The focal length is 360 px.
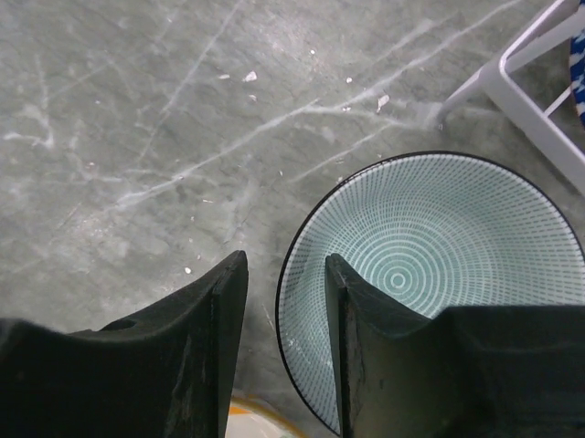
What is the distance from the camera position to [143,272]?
0.182 m

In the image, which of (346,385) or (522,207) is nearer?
(346,385)

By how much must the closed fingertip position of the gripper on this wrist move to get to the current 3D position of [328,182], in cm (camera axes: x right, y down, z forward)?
(1.8, -3.4, 3.2)

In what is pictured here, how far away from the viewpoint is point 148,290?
0.597 ft

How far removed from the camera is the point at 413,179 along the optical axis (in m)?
0.136

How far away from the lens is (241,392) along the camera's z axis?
18.5 centimetres

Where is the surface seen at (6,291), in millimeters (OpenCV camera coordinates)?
(-149, 38, 181)

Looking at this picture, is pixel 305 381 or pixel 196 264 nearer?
pixel 305 381

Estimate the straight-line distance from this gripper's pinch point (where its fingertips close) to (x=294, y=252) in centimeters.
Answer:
2.6

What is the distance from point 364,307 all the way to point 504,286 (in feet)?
0.326

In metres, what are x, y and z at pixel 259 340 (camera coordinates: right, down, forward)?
(-0.021, 0.064, 0.184)

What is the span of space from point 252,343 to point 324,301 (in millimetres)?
49

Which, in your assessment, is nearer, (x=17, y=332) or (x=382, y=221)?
(x=17, y=332)

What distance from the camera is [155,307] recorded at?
88 mm

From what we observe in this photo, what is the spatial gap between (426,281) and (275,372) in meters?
0.090

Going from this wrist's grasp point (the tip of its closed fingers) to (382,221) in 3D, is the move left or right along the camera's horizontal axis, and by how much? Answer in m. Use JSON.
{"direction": "right", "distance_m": 0.040}

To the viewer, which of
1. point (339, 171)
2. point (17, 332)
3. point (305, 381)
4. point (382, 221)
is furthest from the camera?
point (339, 171)

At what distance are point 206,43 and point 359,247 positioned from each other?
0.126 metres

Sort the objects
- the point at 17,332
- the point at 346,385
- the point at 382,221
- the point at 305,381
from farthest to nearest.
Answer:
the point at 382,221 → the point at 305,381 → the point at 346,385 → the point at 17,332

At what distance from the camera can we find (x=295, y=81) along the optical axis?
18.0 cm

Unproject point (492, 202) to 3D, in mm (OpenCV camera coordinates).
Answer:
(74, -5, 137)

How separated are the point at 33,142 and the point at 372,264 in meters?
0.178

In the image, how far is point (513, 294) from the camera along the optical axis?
5.92 inches

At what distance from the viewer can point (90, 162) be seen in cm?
17.9

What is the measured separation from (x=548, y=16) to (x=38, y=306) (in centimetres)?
25.6

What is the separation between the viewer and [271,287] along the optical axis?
0.183 metres

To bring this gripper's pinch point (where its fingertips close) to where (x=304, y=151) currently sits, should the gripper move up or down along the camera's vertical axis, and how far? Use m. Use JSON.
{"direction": "up", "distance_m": 0.049}
